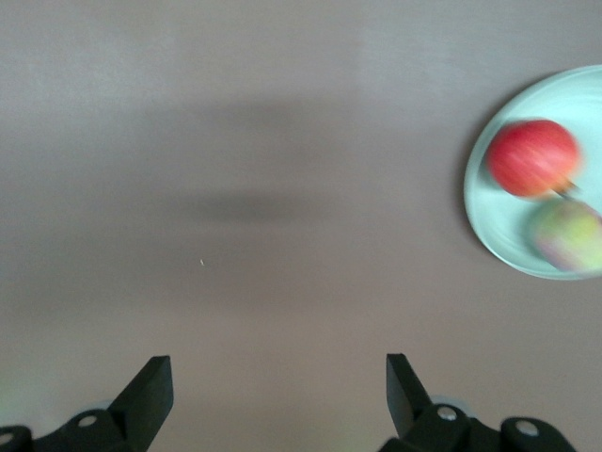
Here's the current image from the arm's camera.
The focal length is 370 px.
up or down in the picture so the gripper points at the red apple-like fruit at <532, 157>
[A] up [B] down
[A] up

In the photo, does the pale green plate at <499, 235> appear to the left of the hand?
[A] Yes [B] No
[B] No

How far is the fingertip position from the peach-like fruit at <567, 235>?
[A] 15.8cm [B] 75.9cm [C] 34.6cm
[C] 34.6cm

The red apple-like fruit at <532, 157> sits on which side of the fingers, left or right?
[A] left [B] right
[B] right

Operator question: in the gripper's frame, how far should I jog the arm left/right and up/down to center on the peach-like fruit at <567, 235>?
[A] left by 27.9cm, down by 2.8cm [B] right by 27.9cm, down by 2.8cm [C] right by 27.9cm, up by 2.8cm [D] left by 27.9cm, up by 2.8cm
[C] right by 27.9cm, up by 2.8cm

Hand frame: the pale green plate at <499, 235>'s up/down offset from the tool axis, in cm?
Up by 1.9cm.

